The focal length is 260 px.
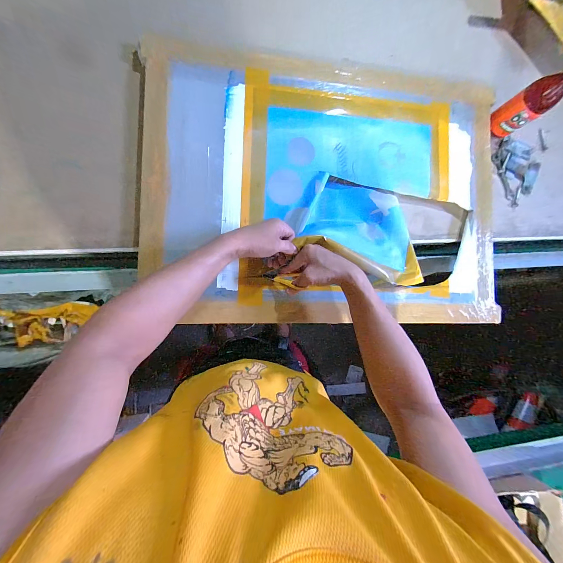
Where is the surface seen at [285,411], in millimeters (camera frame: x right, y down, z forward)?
(6, 190, 383)

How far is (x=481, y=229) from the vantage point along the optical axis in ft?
1.890

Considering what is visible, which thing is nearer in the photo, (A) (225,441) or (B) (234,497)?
(B) (234,497)

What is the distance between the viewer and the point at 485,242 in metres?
0.577

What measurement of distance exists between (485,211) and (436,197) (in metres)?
0.116

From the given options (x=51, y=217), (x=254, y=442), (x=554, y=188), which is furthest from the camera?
(x=554, y=188)

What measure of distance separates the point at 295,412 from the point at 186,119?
550 millimetres

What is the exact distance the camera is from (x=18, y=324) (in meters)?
0.862

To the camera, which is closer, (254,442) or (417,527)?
(417,527)

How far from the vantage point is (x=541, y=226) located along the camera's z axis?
616 millimetres

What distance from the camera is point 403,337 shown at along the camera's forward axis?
407mm

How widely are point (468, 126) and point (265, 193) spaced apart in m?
0.478

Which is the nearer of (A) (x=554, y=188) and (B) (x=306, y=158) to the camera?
(B) (x=306, y=158)

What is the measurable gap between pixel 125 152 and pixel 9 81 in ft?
0.738

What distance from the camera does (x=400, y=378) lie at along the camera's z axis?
0.388m

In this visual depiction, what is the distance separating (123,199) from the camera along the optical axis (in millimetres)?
499

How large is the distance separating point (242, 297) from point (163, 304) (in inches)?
7.02

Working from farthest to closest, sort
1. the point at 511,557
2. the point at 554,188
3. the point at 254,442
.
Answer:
the point at 554,188
the point at 254,442
the point at 511,557

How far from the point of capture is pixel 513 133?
0.614 m

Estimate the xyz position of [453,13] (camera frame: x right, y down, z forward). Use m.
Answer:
(0.402, -0.627, 0.613)

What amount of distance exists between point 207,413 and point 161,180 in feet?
1.372

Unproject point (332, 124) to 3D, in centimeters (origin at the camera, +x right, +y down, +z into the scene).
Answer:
(10.5, -32.4, 53.9)

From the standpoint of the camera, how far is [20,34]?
0.470 metres
